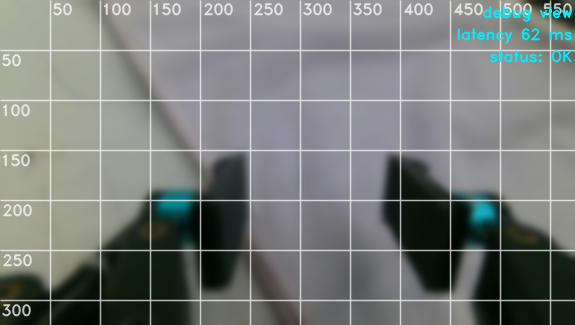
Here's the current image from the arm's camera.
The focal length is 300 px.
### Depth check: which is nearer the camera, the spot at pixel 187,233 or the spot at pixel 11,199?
the spot at pixel 187,233

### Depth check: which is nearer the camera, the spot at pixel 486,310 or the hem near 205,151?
the spot at pixel 486,310

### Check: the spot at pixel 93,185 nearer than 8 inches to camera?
yes

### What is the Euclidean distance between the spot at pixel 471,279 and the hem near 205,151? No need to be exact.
about 4 inches

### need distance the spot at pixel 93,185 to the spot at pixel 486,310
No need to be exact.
about 5 inches

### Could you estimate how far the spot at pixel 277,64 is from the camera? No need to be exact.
about 6 inches

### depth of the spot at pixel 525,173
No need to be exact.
about 7 inches

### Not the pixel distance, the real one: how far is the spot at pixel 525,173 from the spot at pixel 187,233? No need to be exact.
about 7 inches

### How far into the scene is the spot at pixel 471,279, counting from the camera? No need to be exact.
about 4 inches

